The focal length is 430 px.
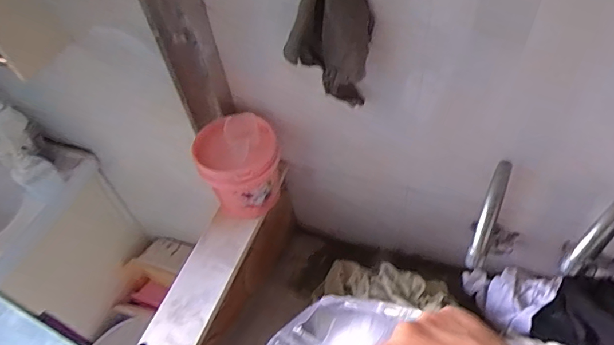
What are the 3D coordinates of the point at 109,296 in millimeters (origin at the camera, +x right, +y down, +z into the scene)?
(-495, 315, 1117)

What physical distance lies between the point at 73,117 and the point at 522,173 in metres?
0.872

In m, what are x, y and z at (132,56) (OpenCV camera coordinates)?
(-0.350, -0.233, 0.909)

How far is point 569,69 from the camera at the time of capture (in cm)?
55.4

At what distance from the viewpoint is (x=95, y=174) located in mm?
974

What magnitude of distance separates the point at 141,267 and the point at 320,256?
1.846ft

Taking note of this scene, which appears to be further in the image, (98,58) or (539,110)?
(98,58)

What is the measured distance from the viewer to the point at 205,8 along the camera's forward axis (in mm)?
594

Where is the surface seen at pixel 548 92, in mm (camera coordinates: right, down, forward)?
(331, -109, 571)

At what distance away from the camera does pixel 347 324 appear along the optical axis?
0.449 metres

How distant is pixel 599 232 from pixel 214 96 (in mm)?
550

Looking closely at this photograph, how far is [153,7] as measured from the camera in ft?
1.903

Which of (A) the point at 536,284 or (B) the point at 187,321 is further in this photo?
(A) the point at 536,284

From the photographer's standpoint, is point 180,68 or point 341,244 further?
point 341,244

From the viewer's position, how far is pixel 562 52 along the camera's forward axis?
54.6 cm

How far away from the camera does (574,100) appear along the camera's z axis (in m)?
0.569

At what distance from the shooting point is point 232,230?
69.1 centimetres

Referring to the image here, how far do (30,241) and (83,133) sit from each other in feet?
0.833

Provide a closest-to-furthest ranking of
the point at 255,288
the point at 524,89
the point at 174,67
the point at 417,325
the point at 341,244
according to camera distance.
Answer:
1. the point at 417,325
2. the point at 524,89
3. the point at 174,67
4. the point at 255,288
5. the point at 341,244

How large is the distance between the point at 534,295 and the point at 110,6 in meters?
0.880

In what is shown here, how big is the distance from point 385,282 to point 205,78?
432 mm

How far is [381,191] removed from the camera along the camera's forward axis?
0.761 meters

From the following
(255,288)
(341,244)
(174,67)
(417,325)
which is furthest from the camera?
(341,244)
